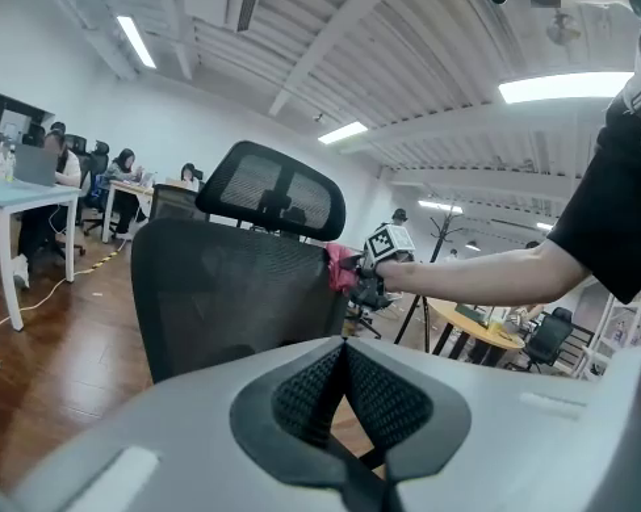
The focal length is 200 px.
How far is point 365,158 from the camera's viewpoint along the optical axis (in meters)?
4.33

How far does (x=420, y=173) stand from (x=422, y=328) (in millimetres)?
3203

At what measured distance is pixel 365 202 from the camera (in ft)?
15.48

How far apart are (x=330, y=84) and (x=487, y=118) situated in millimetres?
2094

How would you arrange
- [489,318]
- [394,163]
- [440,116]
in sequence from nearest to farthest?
1. [489,318]
2. [440,116]
3. [394,163]

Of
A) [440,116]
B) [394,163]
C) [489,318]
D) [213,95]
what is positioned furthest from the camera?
[394,163]

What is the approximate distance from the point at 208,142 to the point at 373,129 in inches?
115.91

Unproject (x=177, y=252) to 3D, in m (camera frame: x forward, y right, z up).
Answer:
(0.303, -0.241, 0.003)

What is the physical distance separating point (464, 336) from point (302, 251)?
1.57 meters

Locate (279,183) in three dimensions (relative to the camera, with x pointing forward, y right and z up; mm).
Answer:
(413, -92, 158)

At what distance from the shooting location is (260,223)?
0.43m

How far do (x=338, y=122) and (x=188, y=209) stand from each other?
3.01 metres

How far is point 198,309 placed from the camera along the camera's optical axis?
12.74 inches

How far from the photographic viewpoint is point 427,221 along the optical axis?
449.4 centimetres

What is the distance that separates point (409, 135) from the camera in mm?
2409

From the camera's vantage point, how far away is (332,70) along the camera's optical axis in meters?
1.91

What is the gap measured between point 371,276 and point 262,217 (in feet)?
0.90

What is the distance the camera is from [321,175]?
0.45 m

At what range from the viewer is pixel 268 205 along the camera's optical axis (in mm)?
421

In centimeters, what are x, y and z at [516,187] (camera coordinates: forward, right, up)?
(211.8, 303.3, 105.2)

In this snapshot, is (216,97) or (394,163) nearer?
(216,97)

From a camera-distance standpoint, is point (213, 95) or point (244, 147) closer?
point (244, 147)

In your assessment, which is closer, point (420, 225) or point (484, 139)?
point (484, 139)
